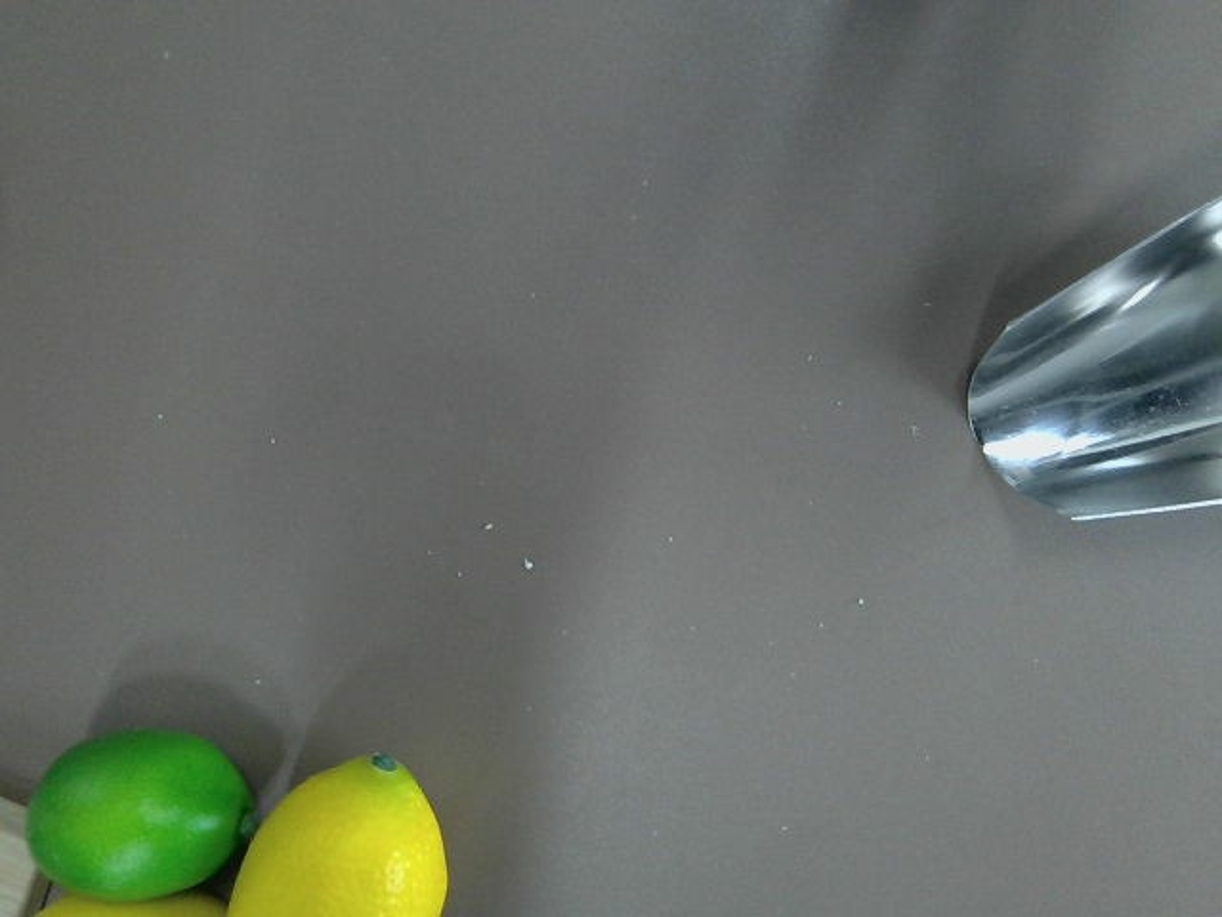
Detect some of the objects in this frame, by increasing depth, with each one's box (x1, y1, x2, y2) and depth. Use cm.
yellow lemon: [227, 755, 447, 917], 27.3 cm
green lime: [27, 730, 256, 902], 27.8 cm
metal scoop: [968, 199, 1222, 520], 29.2 cm

